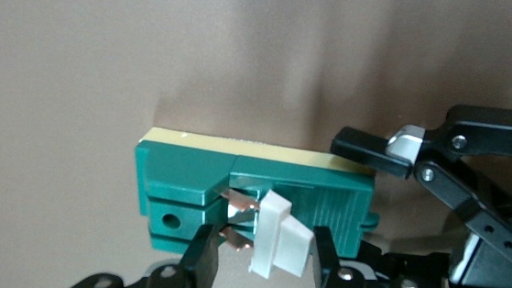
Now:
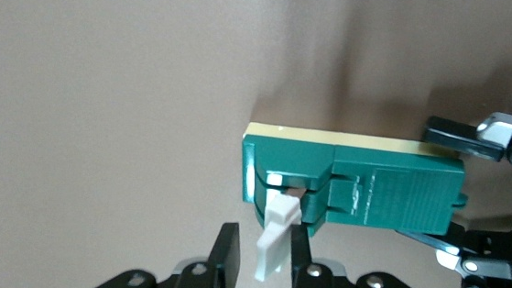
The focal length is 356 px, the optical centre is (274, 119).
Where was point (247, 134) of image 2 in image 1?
[144, 140]
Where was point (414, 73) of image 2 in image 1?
[325, 80]
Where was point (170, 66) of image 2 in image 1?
[65, 61]
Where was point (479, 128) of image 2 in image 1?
[390, 142]
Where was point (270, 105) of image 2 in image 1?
[174, 109]
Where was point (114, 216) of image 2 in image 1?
[11, 228]
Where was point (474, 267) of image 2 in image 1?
out of view
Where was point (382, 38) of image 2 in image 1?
[290, 40]
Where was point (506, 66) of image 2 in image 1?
[420, 76]
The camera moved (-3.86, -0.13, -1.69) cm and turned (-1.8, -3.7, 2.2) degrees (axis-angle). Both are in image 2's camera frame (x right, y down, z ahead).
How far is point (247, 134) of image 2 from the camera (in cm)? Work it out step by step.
Match in image 1: (144, 140)
Lens distortion: small
Without the rotation = (144, 140) rotated by (1.8, 3.7, -2.2) degrees = (170, 133)
Shift in x = 170 - 247 = -77 px
Pixels from centre = 170 - 274 = -104 px
Depth = (focal length * move right - pixels from centre * move ahead) / shift = (356 * (-3.86) - (-104) * (-1.69)) / (-77) = (-1374.16 - 175.76) / (-77) = -1549.92 / (-77) = 20.1 cm
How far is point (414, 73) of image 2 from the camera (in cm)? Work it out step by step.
Match in image 1: (325, 80)
Lens distortion: small
Without the rotation = (325, 80) rotated by (1.8, 3.7, -2.2) degrees = (347, 66)
Shift in x = 347 - 414 = -67 px
Pixels from centre = 347 - 274 = 73 px
Depth = (focal length * move right - pixels from centre * move ahead) / shift = (356 * (-3.86) - 73 * (-1.69)) / (-67) = (-1374.16 - (-123.37)) / (-67) = -1250.79 / (-67) = 18.7 cm
